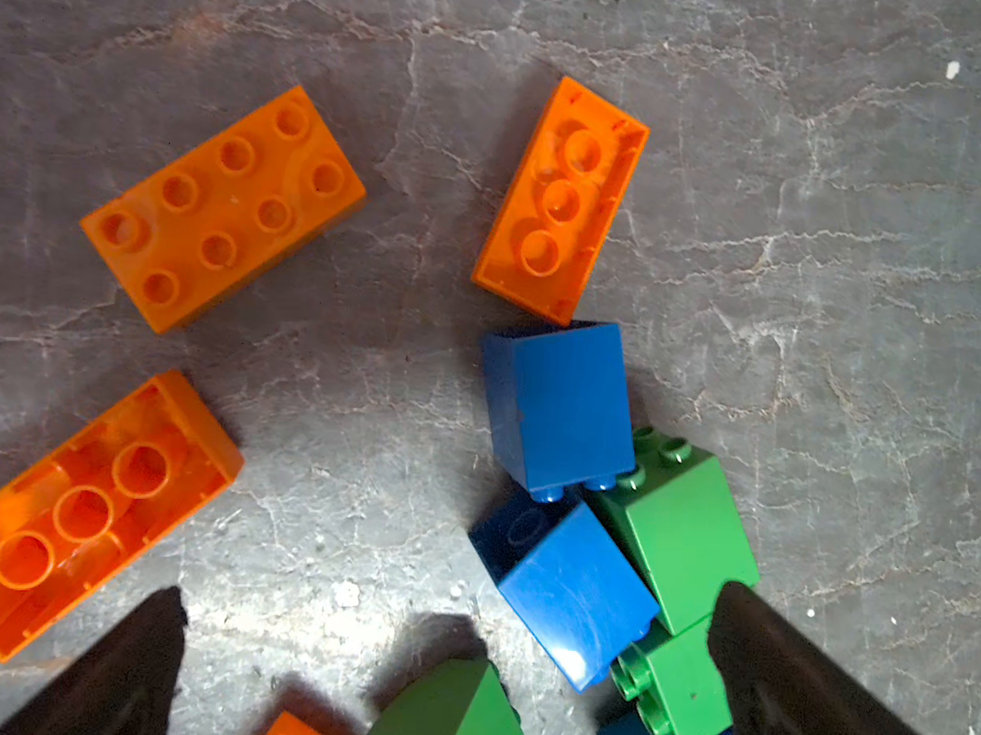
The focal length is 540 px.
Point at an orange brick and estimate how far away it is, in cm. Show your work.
Location: (85, 510)
Opposite edges: (41, 459), (123, 567)
Size in the image = sqrt((123 - 41)^2 + (567 - 459)^2) = 136 px
Physical size: about 3.2 cm
Distance from the camera = focal length * physical size / size in the image = 540 * 3.2 / 136 = 12.7 cm
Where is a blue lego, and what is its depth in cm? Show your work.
Location: (557, 382)
Opposite edges: (549, 328), (567, 485)
Size in the image = sqrt((567 - 549)^2 + (485 - 328)^2) = 158 px
Physical size: about 4.0 cm
Distance from the camera = focal length * physical size / size in the image = 540 * 4.0 / 158 = 13.7 cm
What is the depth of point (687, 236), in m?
0.19
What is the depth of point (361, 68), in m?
0.16
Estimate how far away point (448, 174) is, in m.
0.17
